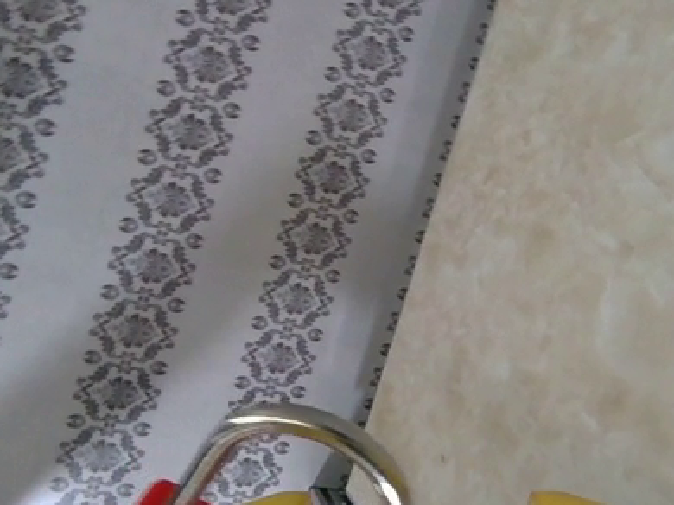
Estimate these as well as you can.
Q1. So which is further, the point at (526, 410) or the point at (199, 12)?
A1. the point at (199, 12)

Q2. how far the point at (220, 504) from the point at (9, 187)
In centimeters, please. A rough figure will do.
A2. 34 cm

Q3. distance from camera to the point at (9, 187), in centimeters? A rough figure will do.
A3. 57 cm

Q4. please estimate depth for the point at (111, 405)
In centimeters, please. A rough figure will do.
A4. 62 cm

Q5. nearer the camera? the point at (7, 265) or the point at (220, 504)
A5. the point at (7, 265)

